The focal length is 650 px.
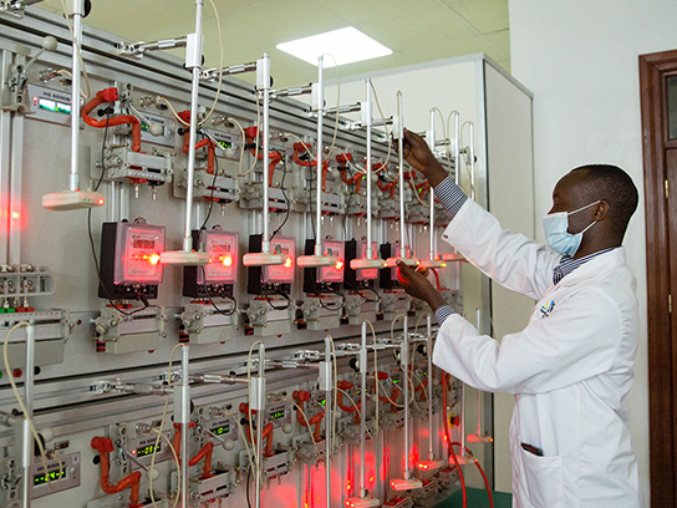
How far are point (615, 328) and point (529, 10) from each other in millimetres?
2786

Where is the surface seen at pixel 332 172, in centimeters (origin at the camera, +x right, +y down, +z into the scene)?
(-3, -34, 266)

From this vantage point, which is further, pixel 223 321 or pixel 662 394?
pixel 662 394

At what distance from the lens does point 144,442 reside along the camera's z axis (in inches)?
70.6

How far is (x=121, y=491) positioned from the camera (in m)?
1.73

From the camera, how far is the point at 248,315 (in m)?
2.18

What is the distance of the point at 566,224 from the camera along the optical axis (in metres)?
2.09

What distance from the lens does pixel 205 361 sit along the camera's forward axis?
2040 mm

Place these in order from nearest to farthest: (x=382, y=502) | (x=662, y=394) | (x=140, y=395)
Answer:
(x=140, y=395) < (x=382, y=502) < (x=662, y=394)

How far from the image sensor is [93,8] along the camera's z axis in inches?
171

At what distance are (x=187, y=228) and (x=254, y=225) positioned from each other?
742 millimetres

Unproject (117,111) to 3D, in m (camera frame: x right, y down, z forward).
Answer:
(-0.62, -0.40, 1.77)

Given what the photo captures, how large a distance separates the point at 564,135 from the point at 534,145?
0.18m

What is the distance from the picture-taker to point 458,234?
2458 millimetres

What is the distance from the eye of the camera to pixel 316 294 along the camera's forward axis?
2.51 meters

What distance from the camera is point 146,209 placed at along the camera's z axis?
74.1 inches

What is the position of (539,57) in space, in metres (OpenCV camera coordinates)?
(1.22, -1.20, 4.01)

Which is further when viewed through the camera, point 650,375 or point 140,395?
point 650,375

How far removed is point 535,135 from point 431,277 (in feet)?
3.97

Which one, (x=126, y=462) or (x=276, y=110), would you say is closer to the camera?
(x=126, y=462)

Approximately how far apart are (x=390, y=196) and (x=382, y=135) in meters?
0.32

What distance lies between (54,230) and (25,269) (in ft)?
0.56

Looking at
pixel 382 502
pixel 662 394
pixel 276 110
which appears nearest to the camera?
pixel 276 110
